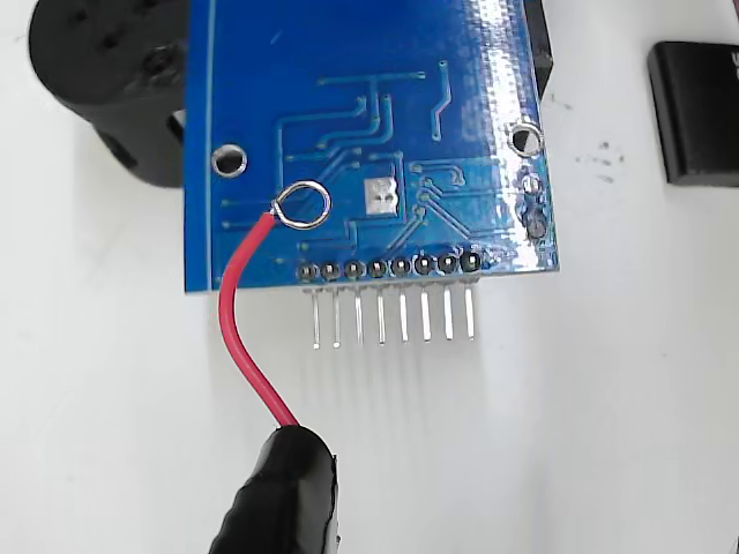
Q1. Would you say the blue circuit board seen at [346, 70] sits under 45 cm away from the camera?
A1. Yes.

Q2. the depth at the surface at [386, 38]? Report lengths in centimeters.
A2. The camera is 19.2 cm from the surface at [386, 38].

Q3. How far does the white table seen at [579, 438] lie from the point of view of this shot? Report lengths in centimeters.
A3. I'd say 24.8 cm.

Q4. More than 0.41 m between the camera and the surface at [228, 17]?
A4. No.

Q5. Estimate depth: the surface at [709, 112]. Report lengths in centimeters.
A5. Depth: 25.1 cm.

